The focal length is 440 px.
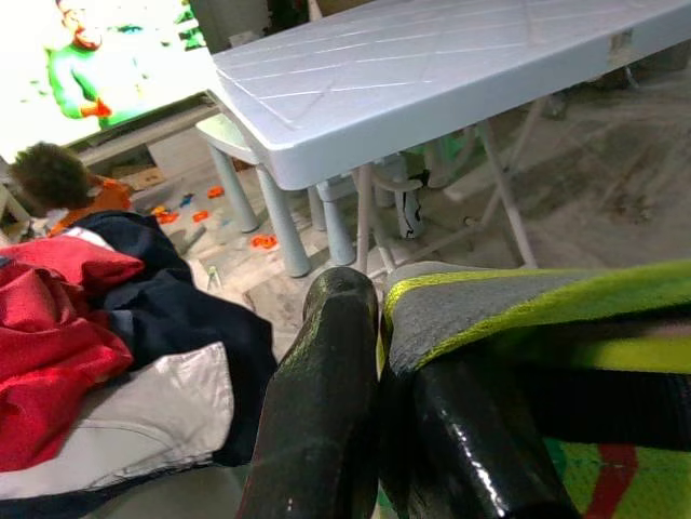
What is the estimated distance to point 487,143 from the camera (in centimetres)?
94.4

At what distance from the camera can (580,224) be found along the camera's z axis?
50.48 inches

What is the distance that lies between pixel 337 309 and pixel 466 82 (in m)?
0.389

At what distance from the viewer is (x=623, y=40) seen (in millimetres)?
459

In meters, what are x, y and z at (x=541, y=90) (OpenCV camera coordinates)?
(0.193, -0.169, 0.440)

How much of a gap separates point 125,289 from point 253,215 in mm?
1180

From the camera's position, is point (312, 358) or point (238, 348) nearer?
point (312, 358)

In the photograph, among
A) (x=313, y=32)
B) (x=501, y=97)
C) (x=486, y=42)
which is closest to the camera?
(x=501, y=97)

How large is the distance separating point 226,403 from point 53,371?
0.147 m

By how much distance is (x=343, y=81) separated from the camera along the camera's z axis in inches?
19.81

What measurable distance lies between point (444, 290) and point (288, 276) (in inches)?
52.43

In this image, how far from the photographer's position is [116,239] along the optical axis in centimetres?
58.1

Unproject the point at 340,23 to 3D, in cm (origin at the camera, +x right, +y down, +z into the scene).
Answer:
(-1.8, -48.1, 89.5)

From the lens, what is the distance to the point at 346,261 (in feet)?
4.376

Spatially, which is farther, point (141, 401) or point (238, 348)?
point (238, 348)

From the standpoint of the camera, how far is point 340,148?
0.382 metres

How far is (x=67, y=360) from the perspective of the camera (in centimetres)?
31.8

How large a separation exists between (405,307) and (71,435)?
1.113ft

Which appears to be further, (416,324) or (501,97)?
(501,97)

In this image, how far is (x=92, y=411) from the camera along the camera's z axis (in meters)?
0.330

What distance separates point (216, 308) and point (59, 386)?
214mm

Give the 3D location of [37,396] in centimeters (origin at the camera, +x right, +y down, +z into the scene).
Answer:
(-21.2, 9.3, 29.6)

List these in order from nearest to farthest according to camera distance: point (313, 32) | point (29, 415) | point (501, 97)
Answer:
point (29, 415) → point (501, 97) → point (313, 32)
